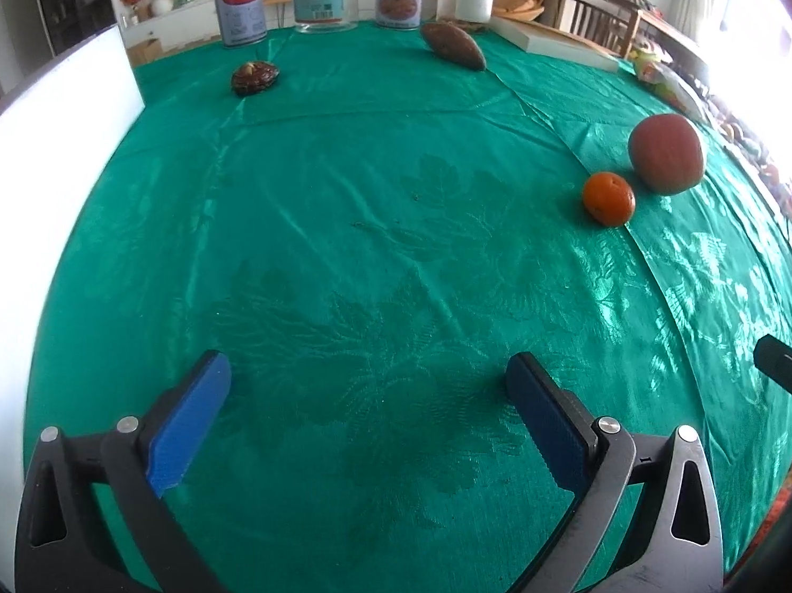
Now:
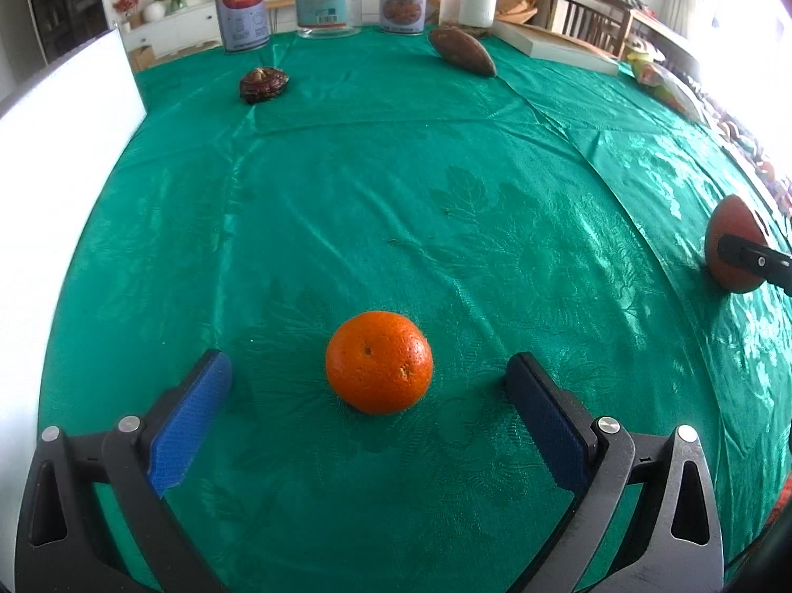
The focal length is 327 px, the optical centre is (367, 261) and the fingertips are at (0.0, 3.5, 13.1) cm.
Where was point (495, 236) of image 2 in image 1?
[463, 221]
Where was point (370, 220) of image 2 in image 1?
[339, 204]
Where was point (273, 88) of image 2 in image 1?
[262, 81]
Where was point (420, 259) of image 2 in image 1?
[383, 241]
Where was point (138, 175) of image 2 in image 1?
[131, 164]
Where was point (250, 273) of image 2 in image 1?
[223, 253]
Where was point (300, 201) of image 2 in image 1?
[275, 187]
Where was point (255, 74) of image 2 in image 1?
[245, 68]
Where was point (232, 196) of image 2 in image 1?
[214, 182]
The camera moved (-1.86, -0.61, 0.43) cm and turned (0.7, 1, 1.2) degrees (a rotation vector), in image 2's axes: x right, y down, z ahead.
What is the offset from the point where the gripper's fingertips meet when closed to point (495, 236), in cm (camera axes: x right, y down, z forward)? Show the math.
Same point in image 1: (463, 221)
Lens distortion: too large to triangulate
Estimated depth ≈ 14.9 cm
Right of the camera ≈ 6.1 cm
Down from the camera ≈ -1.2 cm
From the fingertips = (right, down, depth) − fingertips = (6.1, -1.2, 14.9) − (0.0, 3.5, 13.1) = (6.1, -4.7, 1.8) cm
Between the fingers? no
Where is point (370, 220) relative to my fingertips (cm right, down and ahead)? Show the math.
Same point in image 1: (339, 204)
Lens distortion: small
Corrected for the turn = (339, 204) rotated by (-0.7, -1, -1.2) degrees = (332, 209)
Disparity in x = 332 − 370 = -38 px
Pixels from centre = 332 − 367 = -35 px
Depth = (focal length × move right − pixels from centre × move ahead) ÷ disparity = (327 × (-1.86) − (-35) × 0.43) ÷ (-38) = (-608.22 − (-15.05)) ÷ (-38) = -593.17 ÷ (-38) = 15.6 cm
Right of the camera = (x − centre x) × depth ÷ focal length = (370 − 367) × 15.6 ÷ 327 = 0.1 cm
Down from the camera = (y − centre y) × depth ÷ focal length = (220 − 261) × 15.6 ÷ 327 = -2.0 cm
From the fingertips = (right, down, depth) − fingertips = (0.1, -2.0, 15.6) − (0.0, 3.5, 13.1) = (0.1, -5.5, 2.5) cm
Between the fingers? no
